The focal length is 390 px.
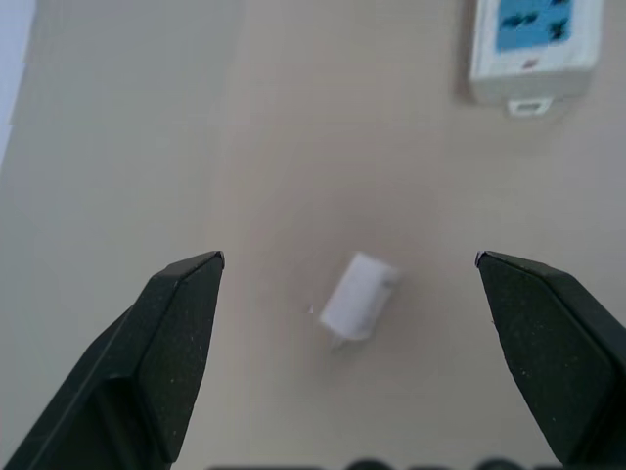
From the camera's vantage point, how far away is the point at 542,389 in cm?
7.5

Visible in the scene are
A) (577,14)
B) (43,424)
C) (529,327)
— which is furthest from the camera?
(577,14)

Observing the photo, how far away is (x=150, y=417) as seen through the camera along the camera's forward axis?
0.06 meters

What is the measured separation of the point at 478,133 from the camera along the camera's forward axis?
220 mm

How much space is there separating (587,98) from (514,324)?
17.9cm

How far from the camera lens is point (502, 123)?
21.6 cm

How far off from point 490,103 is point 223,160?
0.624 feet

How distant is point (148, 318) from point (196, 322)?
0.66 inches

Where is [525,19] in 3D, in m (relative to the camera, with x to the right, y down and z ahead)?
(0.107, -0.110, 0.191)

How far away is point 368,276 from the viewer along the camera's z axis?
0.663 feet

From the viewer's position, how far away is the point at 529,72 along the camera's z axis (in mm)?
187

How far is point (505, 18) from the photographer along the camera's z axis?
0.20 metres

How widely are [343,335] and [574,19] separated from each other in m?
0.19

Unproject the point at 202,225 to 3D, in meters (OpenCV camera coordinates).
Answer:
(-0.084, -0.009, 0.295)

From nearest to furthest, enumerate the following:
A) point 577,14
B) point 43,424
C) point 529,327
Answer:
point 43,424 < point 529,327 < point 577,14

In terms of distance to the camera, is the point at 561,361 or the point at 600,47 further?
the point at 600,47

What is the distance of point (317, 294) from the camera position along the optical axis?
24.1 cm

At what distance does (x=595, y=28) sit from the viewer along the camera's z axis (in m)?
0.18

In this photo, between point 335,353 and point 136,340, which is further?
point 335,353

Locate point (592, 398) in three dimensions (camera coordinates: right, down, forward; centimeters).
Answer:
(4.6, 2.6, 6.2)

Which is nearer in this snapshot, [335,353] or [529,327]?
[529,327]

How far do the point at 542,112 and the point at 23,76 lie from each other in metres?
0.56

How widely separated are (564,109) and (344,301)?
15.7 cm
